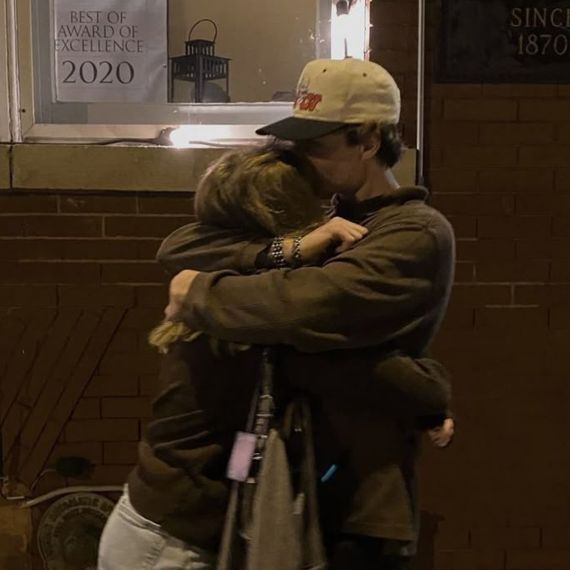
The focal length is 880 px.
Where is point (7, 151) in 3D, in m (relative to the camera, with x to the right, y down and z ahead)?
(-0.94, -0.45, 2.98)

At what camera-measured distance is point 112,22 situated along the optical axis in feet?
10.6

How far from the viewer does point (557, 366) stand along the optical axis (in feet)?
10.2

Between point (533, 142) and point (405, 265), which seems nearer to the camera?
point (405, 265)

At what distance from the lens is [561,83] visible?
3.00 m

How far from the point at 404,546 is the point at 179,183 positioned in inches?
63.9

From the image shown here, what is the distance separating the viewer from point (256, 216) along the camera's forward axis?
1.76 metres

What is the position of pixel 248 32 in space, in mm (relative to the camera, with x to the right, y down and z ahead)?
(-138, -958, 3340)

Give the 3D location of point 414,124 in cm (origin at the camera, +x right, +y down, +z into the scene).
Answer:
(44, -55, 302)

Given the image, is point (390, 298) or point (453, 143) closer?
point (390, 298)

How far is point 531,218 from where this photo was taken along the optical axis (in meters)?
3.04

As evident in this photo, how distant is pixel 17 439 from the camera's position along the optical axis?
310 cm

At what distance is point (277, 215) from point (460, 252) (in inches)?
55.8

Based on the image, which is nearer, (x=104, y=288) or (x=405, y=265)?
(x=405, y=265)

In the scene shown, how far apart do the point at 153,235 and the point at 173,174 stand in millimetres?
225

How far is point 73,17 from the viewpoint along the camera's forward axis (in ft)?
10.6

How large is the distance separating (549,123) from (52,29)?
5.92ft

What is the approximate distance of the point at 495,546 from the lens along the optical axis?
3175mm

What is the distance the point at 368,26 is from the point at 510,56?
0.49m

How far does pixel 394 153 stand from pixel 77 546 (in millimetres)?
1998

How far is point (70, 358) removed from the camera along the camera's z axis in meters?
3.07
